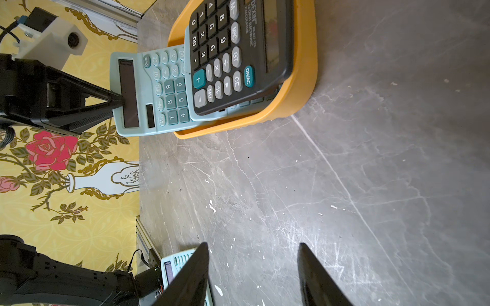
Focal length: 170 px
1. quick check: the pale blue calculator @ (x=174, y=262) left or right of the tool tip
Left.
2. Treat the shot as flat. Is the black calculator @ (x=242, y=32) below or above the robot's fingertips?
Above.
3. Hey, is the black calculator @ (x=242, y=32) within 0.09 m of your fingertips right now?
Nope.
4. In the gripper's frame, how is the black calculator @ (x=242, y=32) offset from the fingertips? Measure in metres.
0.008 m left; 0.111 m up; 0.129 m forward.
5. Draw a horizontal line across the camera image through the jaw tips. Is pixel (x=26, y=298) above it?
Nope.
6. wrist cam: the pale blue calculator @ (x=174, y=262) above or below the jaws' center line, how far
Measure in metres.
0.316 m down.
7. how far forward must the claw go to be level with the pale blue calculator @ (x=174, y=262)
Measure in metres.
Approx. 0.198 m.
